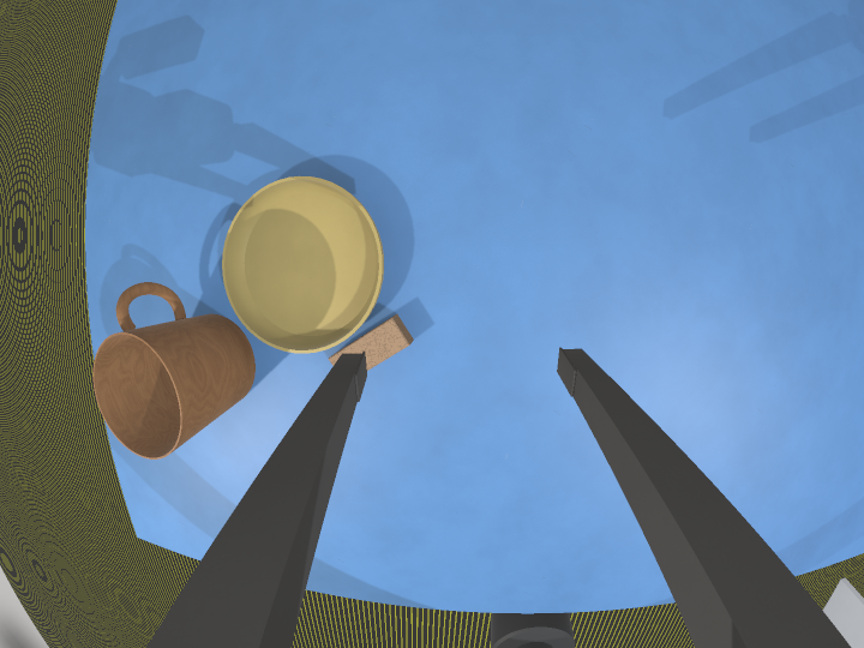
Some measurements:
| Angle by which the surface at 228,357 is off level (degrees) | 88 |
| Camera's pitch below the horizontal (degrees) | 78 |
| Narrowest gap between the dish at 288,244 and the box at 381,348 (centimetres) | 0.5 |
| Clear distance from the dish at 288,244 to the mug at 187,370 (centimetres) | 1.8 |
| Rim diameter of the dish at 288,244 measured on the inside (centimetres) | 12.6 |
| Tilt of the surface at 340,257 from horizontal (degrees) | 0 |
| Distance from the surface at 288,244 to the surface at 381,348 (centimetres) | 11.0 |
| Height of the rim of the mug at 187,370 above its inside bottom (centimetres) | 10.5 |
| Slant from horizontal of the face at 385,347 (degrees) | 0 |
